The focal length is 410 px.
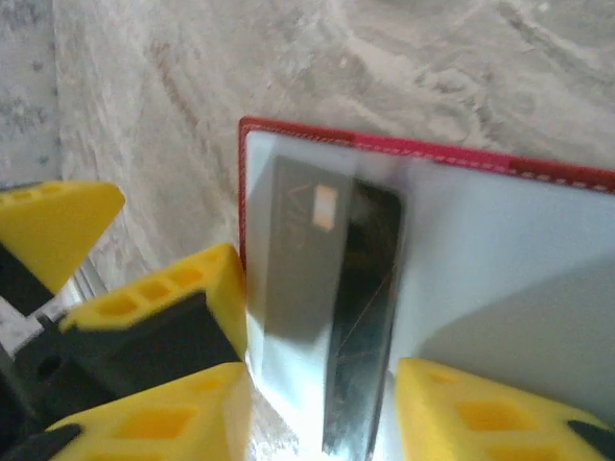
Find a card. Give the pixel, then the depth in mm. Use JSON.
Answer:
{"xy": [344, 309], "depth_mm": 114}

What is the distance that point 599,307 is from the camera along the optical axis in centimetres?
6.7

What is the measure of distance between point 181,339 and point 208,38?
126 millimetres

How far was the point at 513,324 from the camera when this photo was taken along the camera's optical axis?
0.257 feet

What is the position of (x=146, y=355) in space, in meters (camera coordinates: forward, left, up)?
(0.114, 0.044, -0.035)

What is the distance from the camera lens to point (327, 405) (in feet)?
0.42

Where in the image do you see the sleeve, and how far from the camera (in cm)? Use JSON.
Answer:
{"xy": [505, 288], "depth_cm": 7.8}

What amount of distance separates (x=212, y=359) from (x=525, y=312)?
9.7cm

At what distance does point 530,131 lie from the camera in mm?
77

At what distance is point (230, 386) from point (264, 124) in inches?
3.81

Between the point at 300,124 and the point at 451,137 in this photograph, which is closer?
the point at 451,137

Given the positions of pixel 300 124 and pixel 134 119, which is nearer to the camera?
pixel 300 124

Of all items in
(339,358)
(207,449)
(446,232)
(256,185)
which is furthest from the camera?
(256,185)

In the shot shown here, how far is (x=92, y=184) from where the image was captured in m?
0.21

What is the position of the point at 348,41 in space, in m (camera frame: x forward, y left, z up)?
(0.112, -0.011, 0.053)

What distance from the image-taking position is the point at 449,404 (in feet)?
0.23

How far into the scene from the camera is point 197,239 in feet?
0.68

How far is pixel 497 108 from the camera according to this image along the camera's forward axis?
0.268 feet
